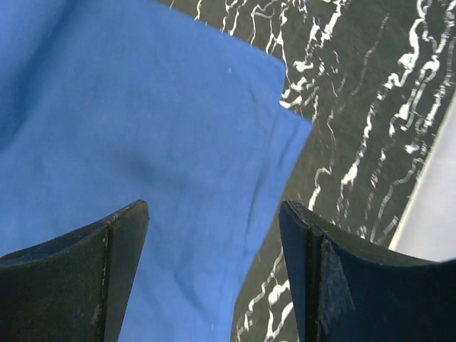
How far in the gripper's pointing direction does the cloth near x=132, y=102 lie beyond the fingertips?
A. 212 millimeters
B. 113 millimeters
B
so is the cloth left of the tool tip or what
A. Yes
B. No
A
